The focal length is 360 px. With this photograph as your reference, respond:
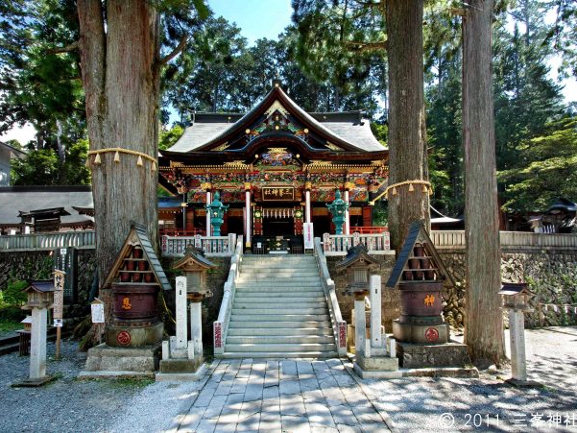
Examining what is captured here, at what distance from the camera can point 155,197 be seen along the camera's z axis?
27.7 ft

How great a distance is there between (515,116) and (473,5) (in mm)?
28350

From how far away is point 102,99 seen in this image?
7841mm

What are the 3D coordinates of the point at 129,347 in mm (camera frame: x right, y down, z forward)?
(-2761, 2262, 6232)

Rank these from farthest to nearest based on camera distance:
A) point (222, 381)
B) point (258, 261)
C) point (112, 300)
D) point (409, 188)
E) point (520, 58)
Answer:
point (520, 58)
point (258, 261)
point (409, 188)
point (112, 300)
point (222, 381)

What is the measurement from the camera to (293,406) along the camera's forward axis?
15.7 ft

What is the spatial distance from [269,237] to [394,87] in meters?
8.38

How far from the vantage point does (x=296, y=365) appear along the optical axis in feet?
22.0

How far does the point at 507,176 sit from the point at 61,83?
23007mm

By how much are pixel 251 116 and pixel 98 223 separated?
8.97m

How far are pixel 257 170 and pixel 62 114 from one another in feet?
24.8

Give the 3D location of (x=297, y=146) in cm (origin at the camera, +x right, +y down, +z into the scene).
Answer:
(34, -276, 1423)

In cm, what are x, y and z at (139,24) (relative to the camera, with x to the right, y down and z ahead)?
(-333, -429, 805)

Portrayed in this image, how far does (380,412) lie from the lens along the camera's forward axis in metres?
4.64

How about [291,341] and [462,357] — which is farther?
[291,341]

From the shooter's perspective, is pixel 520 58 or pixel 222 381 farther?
pixel 520 58

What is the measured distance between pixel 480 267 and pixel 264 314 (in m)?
4.82

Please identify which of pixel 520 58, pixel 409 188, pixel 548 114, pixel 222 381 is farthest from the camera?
pixel 520 58

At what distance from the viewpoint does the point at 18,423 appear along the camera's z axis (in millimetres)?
4352

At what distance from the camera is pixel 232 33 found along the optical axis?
39.5 m

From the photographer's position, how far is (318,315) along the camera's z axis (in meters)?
8.61

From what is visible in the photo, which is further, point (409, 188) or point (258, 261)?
point (258, 261)

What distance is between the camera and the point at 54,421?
441 cm
